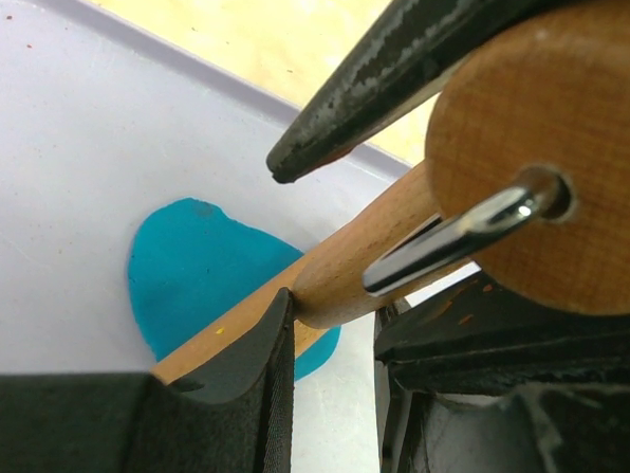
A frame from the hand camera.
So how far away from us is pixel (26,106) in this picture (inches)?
roughly 7.6 in
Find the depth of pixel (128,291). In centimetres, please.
roughly 18.5 cm
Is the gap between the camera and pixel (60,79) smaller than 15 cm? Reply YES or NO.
NO
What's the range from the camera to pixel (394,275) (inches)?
roughly 2.4 in
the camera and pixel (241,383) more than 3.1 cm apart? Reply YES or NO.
YES
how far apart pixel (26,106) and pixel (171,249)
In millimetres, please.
roughly 82 mm
